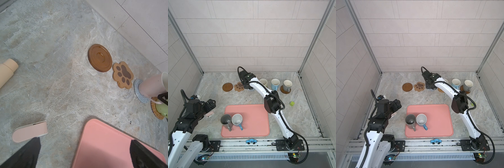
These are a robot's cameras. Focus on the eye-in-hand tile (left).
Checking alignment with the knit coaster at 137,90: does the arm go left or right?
right
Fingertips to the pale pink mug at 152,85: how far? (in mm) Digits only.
398
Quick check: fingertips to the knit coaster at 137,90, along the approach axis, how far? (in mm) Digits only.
316
